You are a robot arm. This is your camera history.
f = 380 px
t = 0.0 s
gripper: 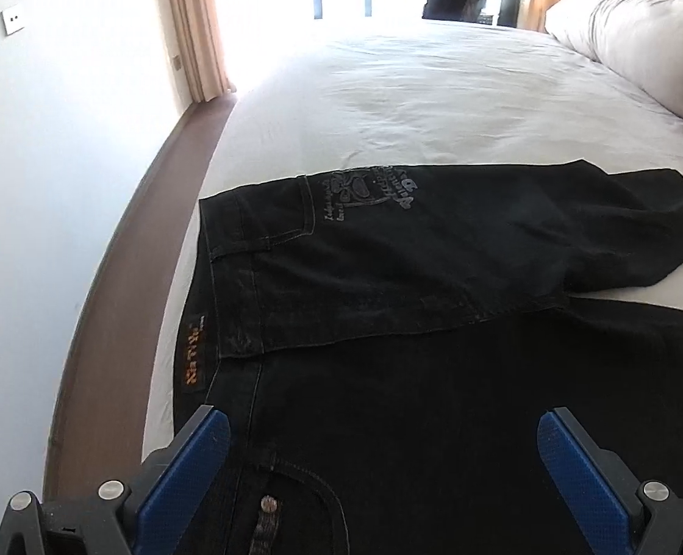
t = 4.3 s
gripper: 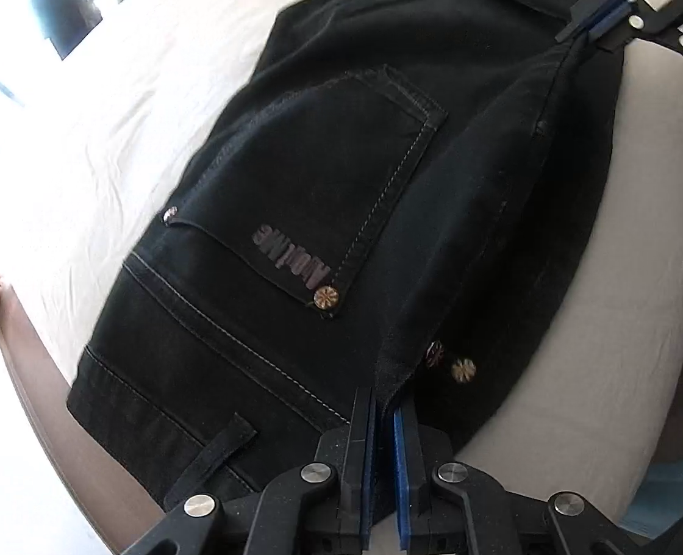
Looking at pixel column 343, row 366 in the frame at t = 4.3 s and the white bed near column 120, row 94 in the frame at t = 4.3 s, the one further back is the white bed near column 120, row 94 in the frame at t = 4.3 s.
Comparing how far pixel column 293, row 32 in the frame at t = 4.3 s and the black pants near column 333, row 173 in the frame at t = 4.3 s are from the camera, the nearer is the black pants near column 333, row 173 in the frame at t = 4.3 s.
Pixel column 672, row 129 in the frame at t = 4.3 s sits 15.6 cm from the camera.
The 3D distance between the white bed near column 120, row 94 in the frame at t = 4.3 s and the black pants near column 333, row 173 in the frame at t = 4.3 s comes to 47.4 cm.
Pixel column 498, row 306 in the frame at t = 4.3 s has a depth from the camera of 14.6 cm.
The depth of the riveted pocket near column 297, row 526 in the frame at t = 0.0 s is 19.1 cm.
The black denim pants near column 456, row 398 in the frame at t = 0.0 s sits 24.0 cm from the camera.
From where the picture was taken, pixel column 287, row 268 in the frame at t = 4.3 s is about 16.6 cm away.
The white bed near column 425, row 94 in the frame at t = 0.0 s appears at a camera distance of 61.9 cm.
